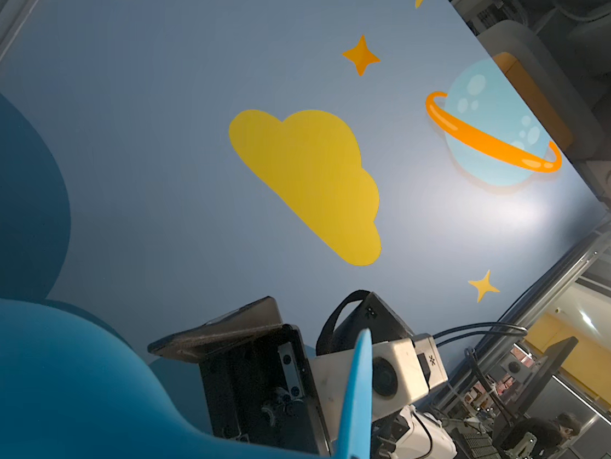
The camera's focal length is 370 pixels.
<question>Of point (382,6) and point (461,359), is the latter farther from the camera? Answer yes or no.</question>
<answer>yes</answer>
<question>Need depth of point (136,10) from the camera. (in millimetres)</question>
<answer>about 634 millimeters</answer>
<question>Report the depth value at point (24,73). (in millimetres)</question>
<answer>about 642 millimeters</answer>
<question>What's the distance to point (211,211) from the camera position? (in millimetres)</question>
<answer>about 698 millimeters</answer>
<question>Point (69,205) — depth? (in millimetres)</question>
<answer>about 684 millimeters</answer>
<question>Looking at this photo, what's the depth of point (36,155)? (in millimetres)</question>
<answer>about 666 millimeters</answer>
